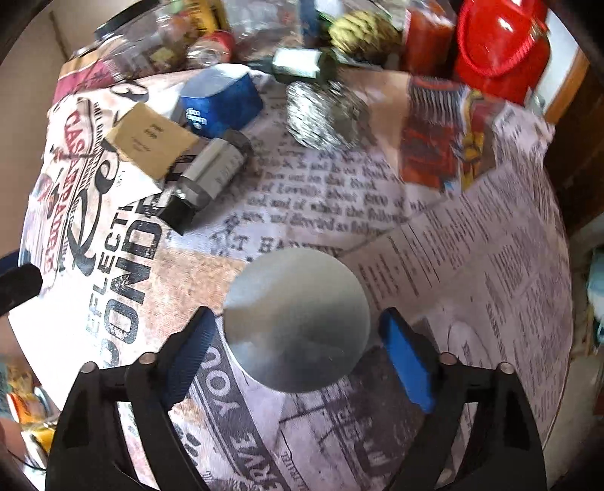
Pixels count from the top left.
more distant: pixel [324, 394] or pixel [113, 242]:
Pixel [113, 242]
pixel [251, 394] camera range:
0.106 m
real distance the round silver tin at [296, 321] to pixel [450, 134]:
0.194 m
